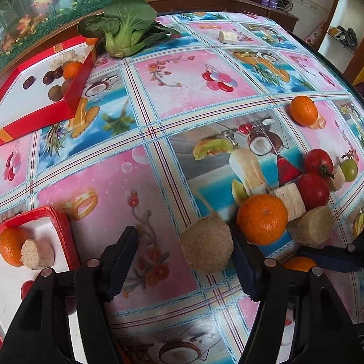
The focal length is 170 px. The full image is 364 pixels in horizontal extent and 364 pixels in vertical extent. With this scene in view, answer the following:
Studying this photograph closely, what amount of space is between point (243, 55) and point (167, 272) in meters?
0.314

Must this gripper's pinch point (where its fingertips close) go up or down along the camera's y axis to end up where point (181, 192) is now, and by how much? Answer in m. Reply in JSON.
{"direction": "up", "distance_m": 0.028}

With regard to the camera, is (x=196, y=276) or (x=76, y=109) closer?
(x=196, y=276)

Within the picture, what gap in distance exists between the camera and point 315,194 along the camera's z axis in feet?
0.347

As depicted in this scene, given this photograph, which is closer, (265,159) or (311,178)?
(311,178)

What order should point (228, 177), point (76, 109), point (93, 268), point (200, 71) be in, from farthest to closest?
point (200, 71), point (76, 109), point (228, 177), point (93, 268)

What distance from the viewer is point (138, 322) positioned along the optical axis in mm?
97

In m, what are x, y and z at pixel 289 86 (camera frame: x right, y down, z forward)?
(0.158, -0.142, 0.189)

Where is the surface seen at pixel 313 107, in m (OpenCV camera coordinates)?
(0.146, -0.083, 0.137)

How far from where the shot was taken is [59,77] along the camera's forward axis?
19.2 centimetres

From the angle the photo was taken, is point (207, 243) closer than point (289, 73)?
Yes

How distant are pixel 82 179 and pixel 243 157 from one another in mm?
145

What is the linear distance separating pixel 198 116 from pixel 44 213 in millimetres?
160

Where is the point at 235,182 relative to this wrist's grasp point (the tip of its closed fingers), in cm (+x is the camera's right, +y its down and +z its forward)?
(4.4, -3.6, 0.6)

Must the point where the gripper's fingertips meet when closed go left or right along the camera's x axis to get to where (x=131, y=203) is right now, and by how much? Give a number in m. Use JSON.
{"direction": "left", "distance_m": 0.039}

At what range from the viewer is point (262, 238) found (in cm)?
9.7

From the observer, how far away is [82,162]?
143 mm

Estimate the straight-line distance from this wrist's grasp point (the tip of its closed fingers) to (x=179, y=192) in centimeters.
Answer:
2.8

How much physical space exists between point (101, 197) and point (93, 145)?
0.055 m

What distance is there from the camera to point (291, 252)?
0.115 meters

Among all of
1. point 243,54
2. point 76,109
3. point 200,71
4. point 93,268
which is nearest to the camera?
point 93,268

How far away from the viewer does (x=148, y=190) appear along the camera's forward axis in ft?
0.439

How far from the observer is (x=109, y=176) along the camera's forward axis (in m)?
0.138

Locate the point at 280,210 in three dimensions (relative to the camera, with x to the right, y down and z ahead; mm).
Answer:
(64, 18, 99)

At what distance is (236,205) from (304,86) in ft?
0.780

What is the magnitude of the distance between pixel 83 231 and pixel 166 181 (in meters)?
0.082

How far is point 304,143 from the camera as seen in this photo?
15.2 centimetres
